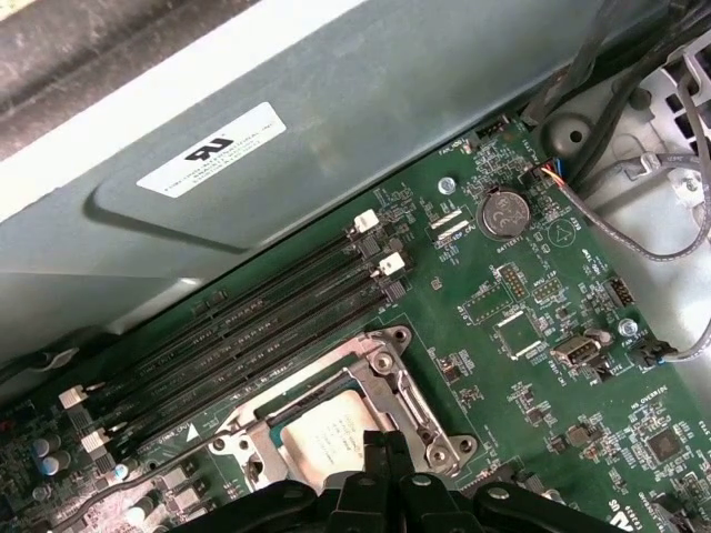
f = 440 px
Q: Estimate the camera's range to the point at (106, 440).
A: 18.1 centimetres.
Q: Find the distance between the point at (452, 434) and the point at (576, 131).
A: 15.5 centimetres.
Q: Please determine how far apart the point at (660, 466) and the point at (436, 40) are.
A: 20.2 centimetres.
